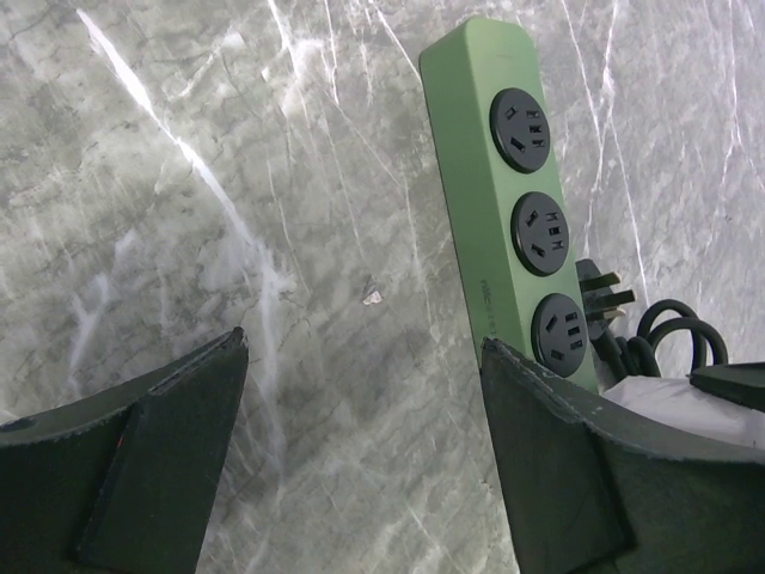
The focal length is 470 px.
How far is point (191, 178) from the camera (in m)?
0.15
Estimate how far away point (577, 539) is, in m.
0.08
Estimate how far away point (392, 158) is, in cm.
19.6
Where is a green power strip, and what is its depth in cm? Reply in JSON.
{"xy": [484, 96], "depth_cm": 19.2}
